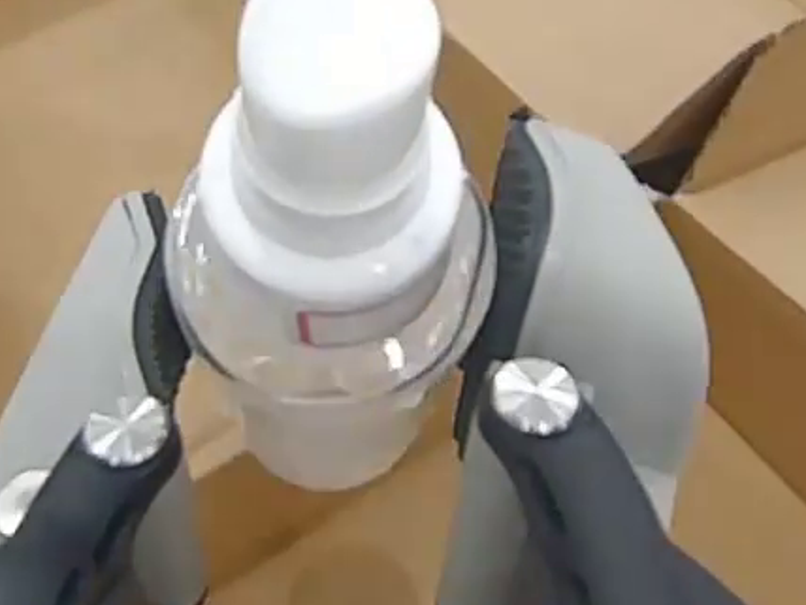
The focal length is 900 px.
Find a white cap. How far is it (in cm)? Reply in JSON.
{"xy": [338, 25], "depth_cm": 7.8}
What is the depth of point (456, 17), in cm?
33.7
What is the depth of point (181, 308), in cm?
10.7
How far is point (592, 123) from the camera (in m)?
0.30
